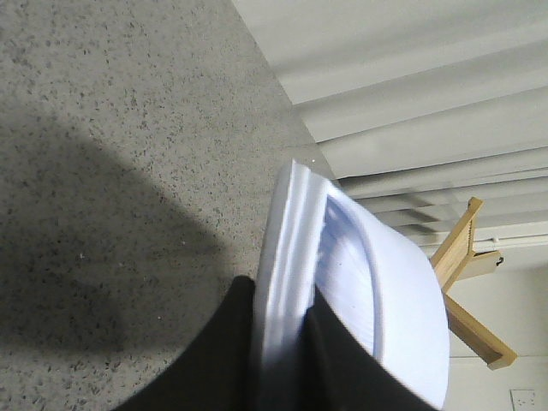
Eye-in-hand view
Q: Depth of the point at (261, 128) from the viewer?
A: 484 mm
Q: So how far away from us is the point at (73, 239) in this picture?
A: 209 mm
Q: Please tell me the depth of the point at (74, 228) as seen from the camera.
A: 211 mm
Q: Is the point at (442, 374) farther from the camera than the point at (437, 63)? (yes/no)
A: no
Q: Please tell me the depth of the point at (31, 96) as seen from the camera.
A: 199 mm
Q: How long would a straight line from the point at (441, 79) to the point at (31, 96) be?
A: 564 mm
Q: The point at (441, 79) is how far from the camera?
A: 620 mm
